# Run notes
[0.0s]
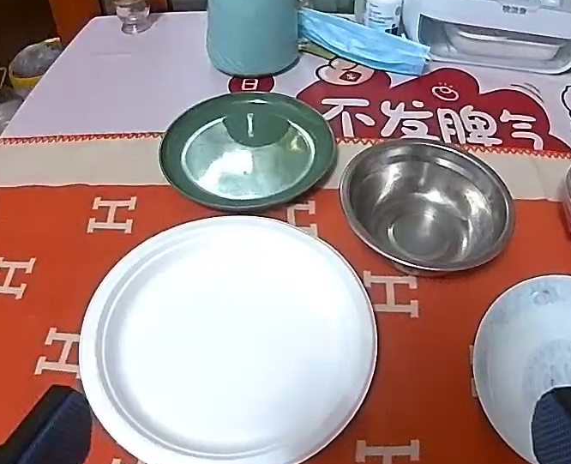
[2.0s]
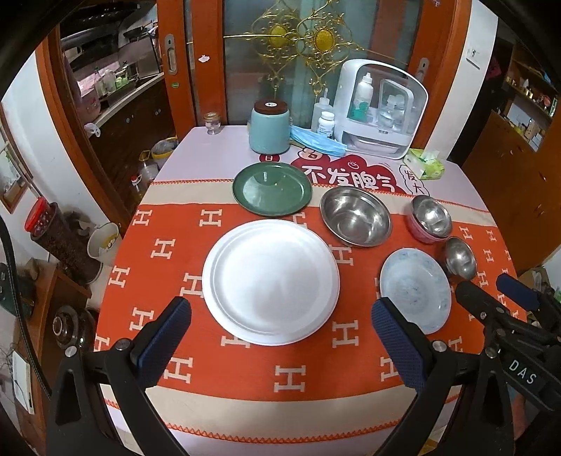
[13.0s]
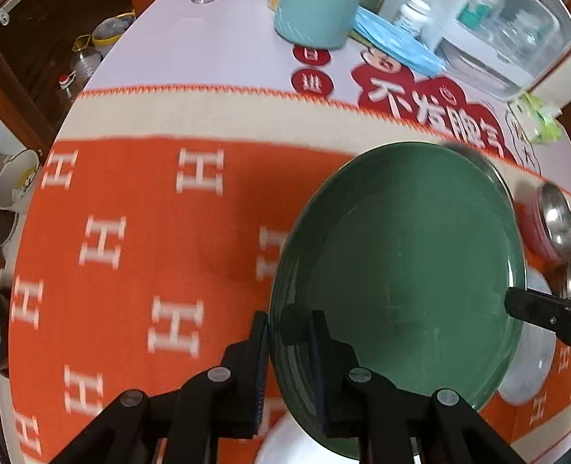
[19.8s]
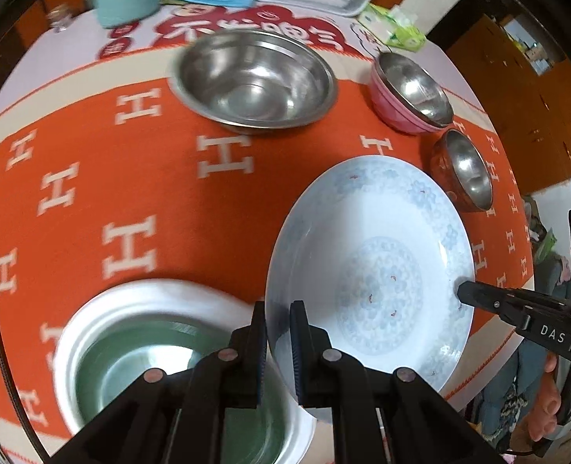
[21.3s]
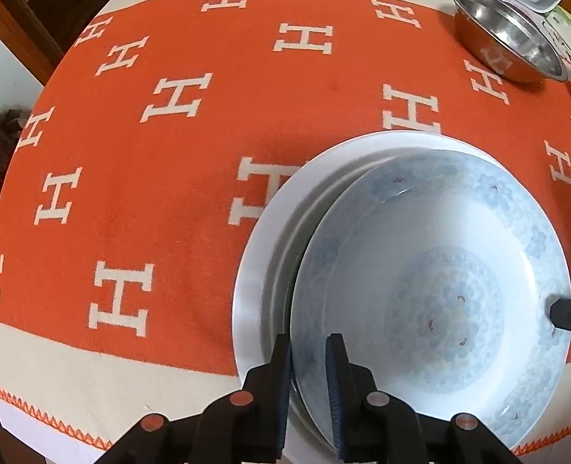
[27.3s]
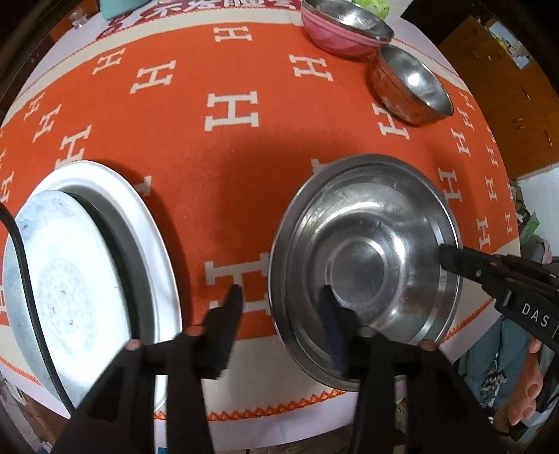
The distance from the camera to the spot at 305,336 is 11.7 centimeters.
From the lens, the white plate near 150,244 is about 12.1 centimeters away.
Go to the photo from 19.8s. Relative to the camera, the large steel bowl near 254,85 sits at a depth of 23.1 centimeters.
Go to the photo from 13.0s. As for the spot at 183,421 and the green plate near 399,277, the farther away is the green plate near 399,277.
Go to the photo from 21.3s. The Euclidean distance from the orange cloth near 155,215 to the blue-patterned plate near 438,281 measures 17.2 centimeters.
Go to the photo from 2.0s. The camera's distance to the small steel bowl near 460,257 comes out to 36.9 centimeters.
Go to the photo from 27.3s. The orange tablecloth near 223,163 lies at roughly 15.5 centimeters from the camera.
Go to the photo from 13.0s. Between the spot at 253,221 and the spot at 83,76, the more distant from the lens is the spot at 83,76.
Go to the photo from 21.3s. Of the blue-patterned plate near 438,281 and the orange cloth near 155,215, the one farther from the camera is the orange cloth.
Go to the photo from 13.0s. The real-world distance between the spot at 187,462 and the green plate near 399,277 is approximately 13.0 centimeters.
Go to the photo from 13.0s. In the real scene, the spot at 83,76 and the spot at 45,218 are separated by 120.8 centimeters, point to point.
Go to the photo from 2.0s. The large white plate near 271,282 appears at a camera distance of 36.4 centimeters.
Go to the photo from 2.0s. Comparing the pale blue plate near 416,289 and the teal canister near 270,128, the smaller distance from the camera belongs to the pale blue plate.
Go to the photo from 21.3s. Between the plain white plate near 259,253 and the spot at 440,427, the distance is 11.1 centimeters.
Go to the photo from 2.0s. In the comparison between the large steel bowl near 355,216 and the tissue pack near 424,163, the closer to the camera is the large steel bowl.
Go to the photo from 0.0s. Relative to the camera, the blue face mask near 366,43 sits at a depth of 63.9 centimeters.
